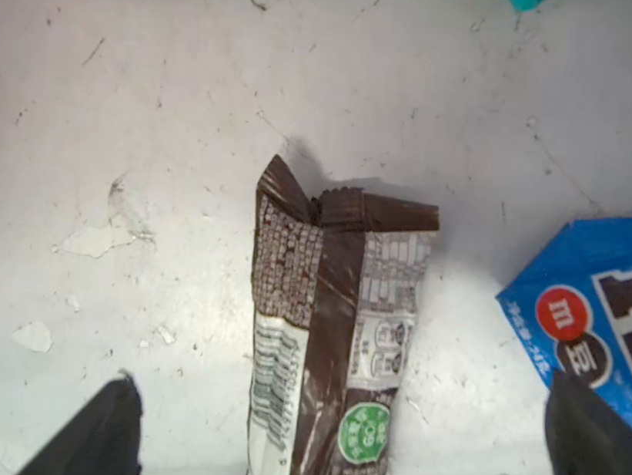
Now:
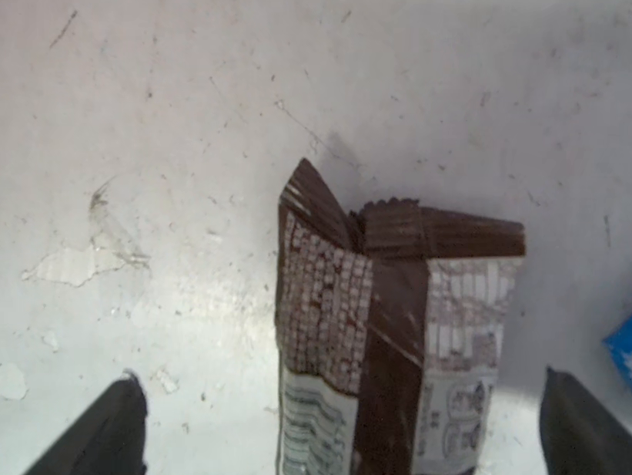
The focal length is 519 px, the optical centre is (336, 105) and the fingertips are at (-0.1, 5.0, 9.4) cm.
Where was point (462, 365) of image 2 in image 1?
[387, 307]
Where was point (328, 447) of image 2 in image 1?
[286, 368]
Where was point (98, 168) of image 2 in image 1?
[116, 163]
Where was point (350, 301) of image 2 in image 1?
[306, 260]
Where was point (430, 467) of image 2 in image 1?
[361, 383]
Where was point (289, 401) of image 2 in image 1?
[260, 338]
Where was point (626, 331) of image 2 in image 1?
[512, 287]
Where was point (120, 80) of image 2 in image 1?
[137, 93]
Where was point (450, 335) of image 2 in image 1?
[379, 286]
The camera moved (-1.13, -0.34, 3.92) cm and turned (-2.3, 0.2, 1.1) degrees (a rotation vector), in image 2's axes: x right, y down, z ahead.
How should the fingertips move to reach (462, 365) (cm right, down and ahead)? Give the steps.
In image 1: (387, 307)
Lens distortion: small
Without the rotation = (387, 307) rotated by (2.3, -0.2, -1.1) degrees = (388, 282)
Disparity in y = 282 - 365 = -83 px
Pixels from centre = 282 - 105 = 177 px
Depth = (focal length × move down - pixels from centre × move ahead) / disparity = (519 × (-0.34) - 177 × 3.92) / (-83) = (-176.46 - 693.84) / (-83) = -870.3 / (-83) = 10.5 cm
Right of the camera ≈ 2.6 cm
Down from the camera ≈ 4.9 cm
Offset = (right, down, depth) - fingertips = (2.6, 4.9, 10.5) - (-0.1, 5.0, 9.4) = (2.7, -0.1, 1.1) cm
Would closing now pinch that exact spot? maybe
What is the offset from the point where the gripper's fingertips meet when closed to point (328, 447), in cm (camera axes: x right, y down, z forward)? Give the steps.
In image 1: (286, 368)
Lens distortion: small
Without the rotation = (286, 368) rotated by (2.3, -0.2, -1.1) degrees = (290, 343)
Disparity in y = 343 - 447 = -104 px
Pixels from centre = 343 - 105 = 238 px
Depth = (focal length × move down - pixels from centre × move ahead) / disparity = (519 × (-0.34) - 238 × 3.92) / (-104) = (-176.46 - 932.96) / (-104) = -1109.42 / (-104) = 10.7 cm
Right of the camera ≈ -0.2 cm
Down from the camera ≈ 6.6 cm
Offset = (right, down, depth) - fingertips = (-0.2, 6.6, 10.7) - (-0.1, 5.0, 9.4) = (-0.1, 1.6, 1.3) cm
Would closing now pinch that exact spot? no
